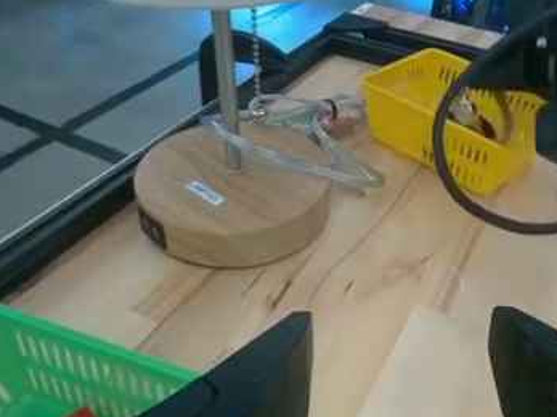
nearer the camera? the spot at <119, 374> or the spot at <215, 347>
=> The spot at <119, 374>.
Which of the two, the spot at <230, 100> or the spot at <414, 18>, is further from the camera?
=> The spot at <414, 18>.
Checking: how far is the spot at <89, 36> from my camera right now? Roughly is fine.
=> 297 cm.
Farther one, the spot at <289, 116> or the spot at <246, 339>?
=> The spot at <289, 116>.
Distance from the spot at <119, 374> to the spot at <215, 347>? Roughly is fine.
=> 7 cm.
